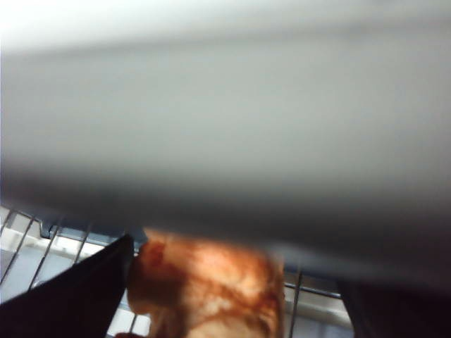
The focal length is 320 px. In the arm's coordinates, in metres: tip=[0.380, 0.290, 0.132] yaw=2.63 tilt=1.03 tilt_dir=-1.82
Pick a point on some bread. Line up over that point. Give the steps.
Bread: pixel (211, 289)
Spot straight below the gripper: (241, 251)
Gap right in the picture ~ 0.002 m
Gap up in the picture ~ -0.022 m
Picture right, in the arm's axes = (cos(yaw), sin(yaw)) = (cos(2.63), sin(2.63)) = (-0.872, 0.490)
Picture up, in the arm's axes = (-sin(yaw), cos(yaw)) = (-0.490, -0.872)
Move = gap right * picture right + gap up * picture up = 0.002 * (-0.872, 0.490) + (-0.022) * (-0.490, -0.872) = (0.009, 0.020) m
New position = tip + move = (0.380, 0.290) + (0.009, 0.020) = (0.389, 0.310) m
Distance to move = sqrt(0.009**2 + 0.020**2) = 0.022 m
Lined up to begin with (within 0.02 m)? 0.022 >= 0.02, so no
